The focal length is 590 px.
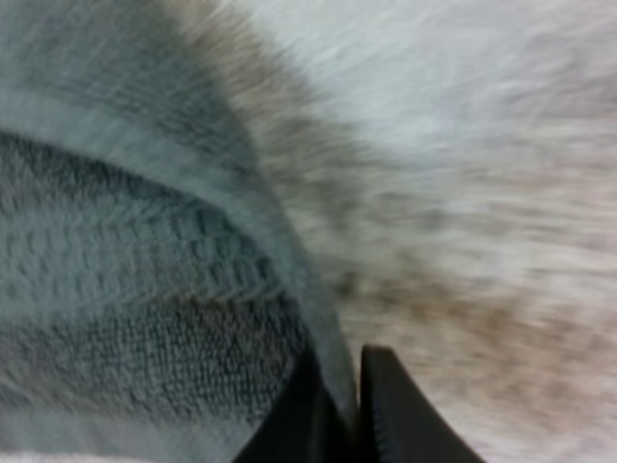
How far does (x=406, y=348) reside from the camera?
139mm

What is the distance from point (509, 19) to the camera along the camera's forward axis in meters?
0.116

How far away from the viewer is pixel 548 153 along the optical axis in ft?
0.394

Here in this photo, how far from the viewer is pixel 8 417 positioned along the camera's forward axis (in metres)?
0.174

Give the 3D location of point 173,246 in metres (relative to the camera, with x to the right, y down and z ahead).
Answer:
(-0.033, 0.001, 0.138)

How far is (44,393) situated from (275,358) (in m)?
0.070

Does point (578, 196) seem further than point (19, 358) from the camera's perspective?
No

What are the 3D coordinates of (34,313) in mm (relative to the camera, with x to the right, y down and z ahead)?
(-73, 19, 154)

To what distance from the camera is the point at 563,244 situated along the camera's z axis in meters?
0.125

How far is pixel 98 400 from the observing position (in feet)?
0.516

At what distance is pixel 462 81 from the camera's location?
0.120 metres

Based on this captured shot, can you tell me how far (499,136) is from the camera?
12.1cm

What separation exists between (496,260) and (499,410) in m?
0.038

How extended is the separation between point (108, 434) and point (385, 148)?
0.110 m

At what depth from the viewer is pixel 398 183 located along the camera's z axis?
129mm

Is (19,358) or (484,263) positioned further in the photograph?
(19,358)

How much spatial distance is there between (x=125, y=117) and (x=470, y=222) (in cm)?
7.9

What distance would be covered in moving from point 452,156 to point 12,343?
12.4 centimetres

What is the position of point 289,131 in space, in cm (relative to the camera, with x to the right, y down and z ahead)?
(-0.6, -2.4, 13.1)

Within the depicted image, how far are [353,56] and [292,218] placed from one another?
1.50 inches

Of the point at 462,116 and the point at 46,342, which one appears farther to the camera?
the point at 46,342
